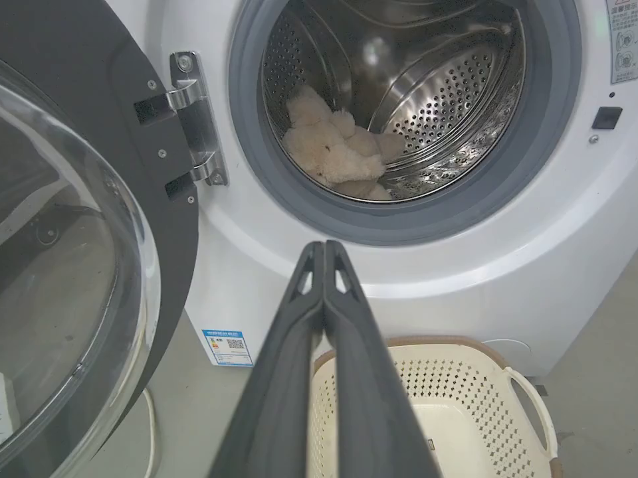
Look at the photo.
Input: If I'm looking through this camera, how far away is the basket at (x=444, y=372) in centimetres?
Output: 51.8
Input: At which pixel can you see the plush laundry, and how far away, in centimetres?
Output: (x=338, y=150), 50.0 centimetres
